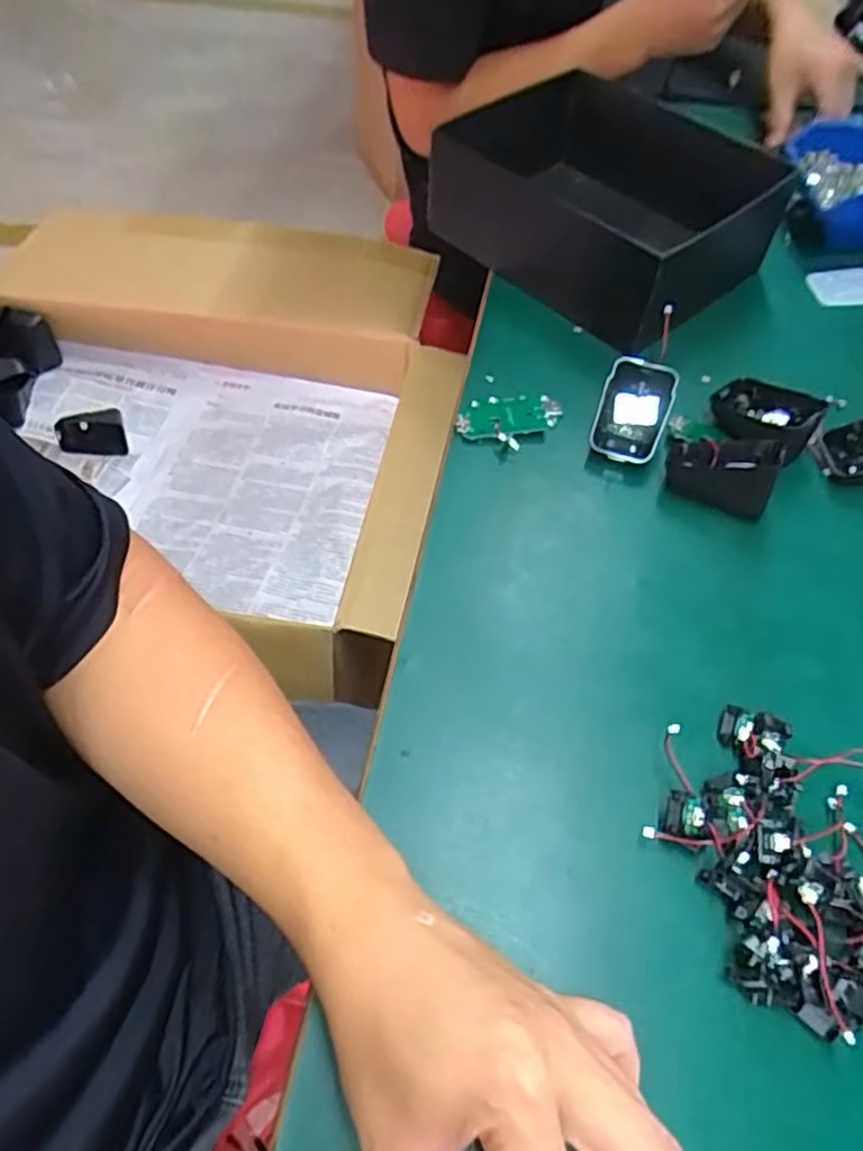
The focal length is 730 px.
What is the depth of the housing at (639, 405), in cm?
49.8
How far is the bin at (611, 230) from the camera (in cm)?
60.5
